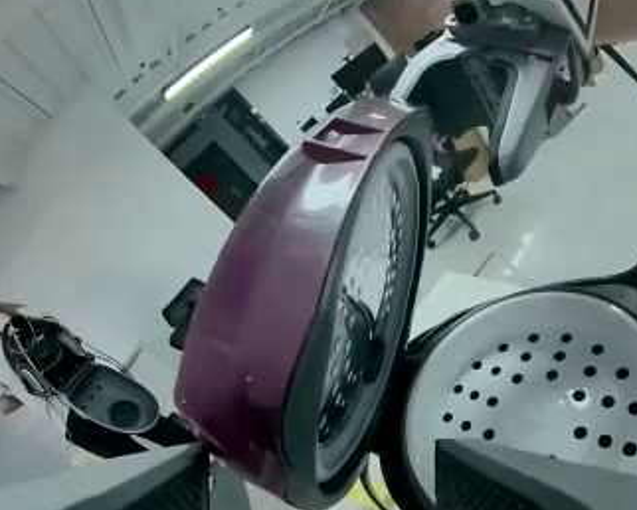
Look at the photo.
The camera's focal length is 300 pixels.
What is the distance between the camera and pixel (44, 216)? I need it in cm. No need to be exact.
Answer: 191 centimetres
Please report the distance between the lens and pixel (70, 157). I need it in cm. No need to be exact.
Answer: 198 centimetres
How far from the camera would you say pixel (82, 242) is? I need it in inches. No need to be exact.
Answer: 81 inches
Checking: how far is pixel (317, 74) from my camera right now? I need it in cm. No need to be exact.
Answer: 495 centimetres
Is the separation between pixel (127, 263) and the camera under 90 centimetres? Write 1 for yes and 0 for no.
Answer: 0
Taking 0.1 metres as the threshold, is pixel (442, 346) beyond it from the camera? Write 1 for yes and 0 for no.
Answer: 1
